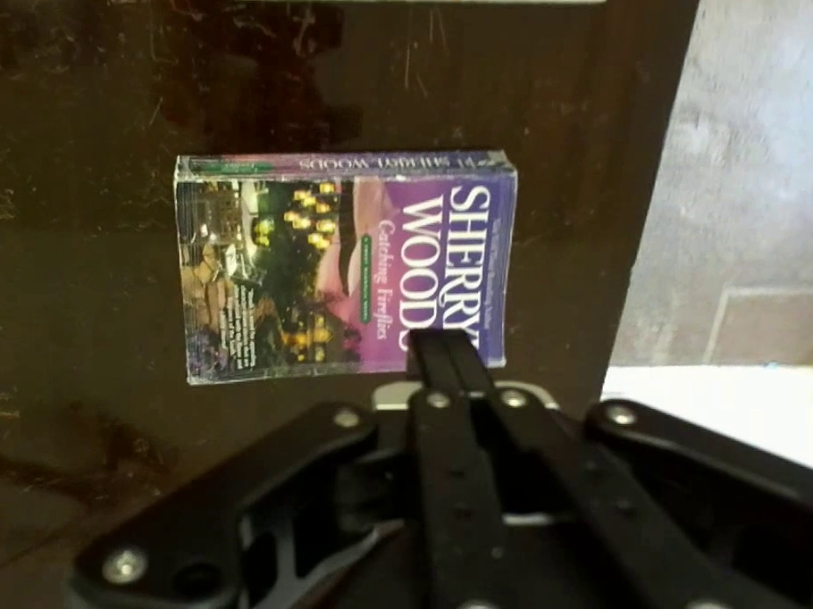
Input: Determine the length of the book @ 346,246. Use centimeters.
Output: Approx. 17.2cm
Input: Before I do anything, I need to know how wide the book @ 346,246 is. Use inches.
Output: Approx. 4.7in
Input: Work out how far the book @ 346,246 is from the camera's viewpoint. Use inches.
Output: Approx. 13.3in
